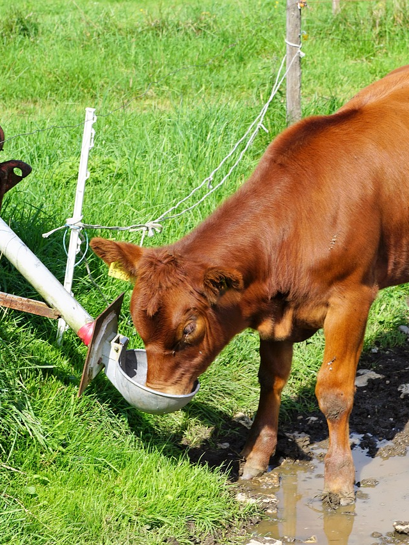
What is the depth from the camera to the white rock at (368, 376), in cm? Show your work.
Edges: (357, 387), (383, 375)
Actual size across the view ≈ 20.0 cm
Apparent size = √((383 - 357)² + (387 - 375)²) = 29 px
Focal length ≈ 830 px
Depth = focal length · actual size / apparent size = 830 · 20.0 / 29 = 572.4 cm
